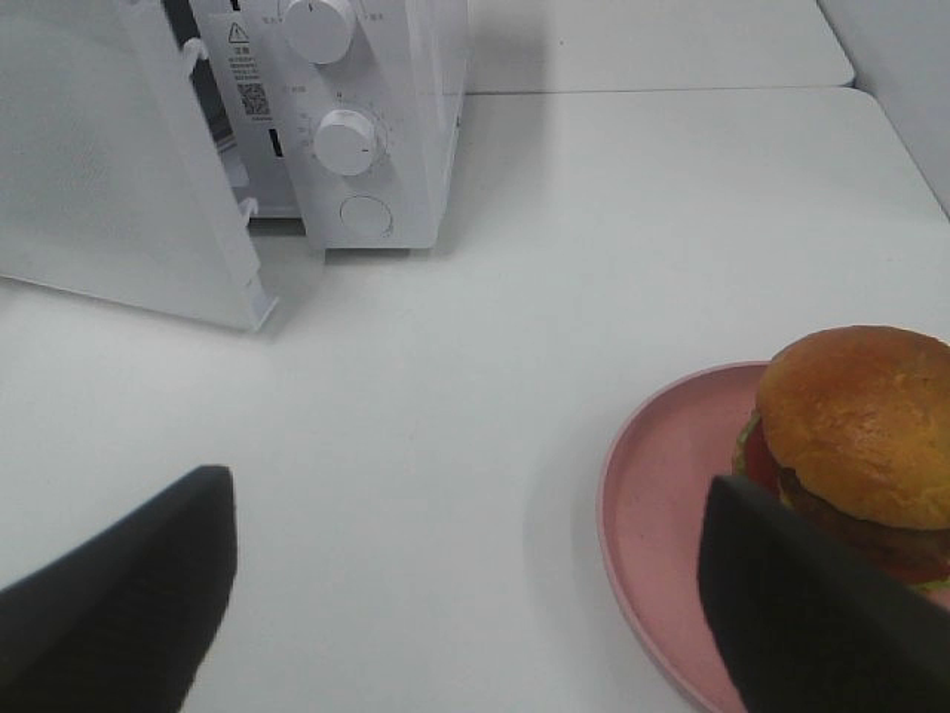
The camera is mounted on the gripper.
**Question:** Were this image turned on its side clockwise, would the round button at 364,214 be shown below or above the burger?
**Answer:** above

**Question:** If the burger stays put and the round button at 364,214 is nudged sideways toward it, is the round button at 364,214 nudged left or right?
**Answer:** right

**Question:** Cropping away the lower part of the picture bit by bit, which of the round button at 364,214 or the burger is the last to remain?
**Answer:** the round button

